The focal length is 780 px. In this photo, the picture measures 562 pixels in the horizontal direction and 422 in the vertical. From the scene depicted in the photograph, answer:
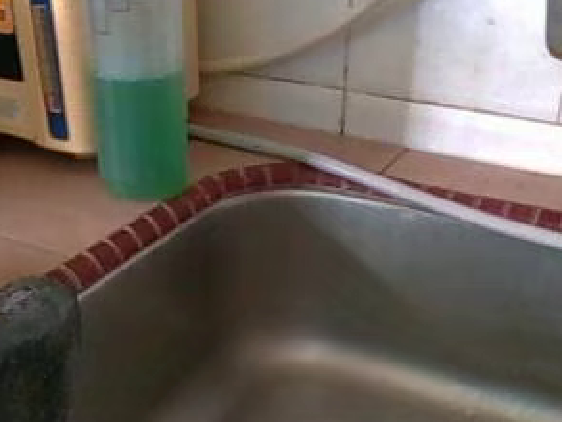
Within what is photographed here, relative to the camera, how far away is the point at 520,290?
0.489 m

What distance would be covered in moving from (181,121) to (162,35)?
5.7 cm

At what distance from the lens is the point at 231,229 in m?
0.524

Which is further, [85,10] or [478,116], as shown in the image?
[478,116]

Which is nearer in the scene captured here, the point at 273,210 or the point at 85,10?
the point at 85,10

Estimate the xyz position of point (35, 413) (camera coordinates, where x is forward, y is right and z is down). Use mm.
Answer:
(81, -26, 22)

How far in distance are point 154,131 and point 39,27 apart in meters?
0.098

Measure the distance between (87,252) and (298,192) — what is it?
163mm

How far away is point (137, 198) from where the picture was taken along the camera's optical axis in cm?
49.1

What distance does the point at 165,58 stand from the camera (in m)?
0.462

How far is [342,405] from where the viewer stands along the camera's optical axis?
0.542 m

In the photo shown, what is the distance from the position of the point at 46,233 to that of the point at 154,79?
0.365 ft

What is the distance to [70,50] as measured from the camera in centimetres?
48.0

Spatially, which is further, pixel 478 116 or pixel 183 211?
pixel 478 116

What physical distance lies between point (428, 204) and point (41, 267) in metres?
0.245

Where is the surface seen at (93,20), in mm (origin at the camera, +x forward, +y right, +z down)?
(452, -110, -110)

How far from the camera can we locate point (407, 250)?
0.517m

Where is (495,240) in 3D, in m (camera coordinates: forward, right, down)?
(0.485, 0.133, 0.019)

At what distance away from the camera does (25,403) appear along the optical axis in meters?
0.077

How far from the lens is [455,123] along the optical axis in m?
0.565
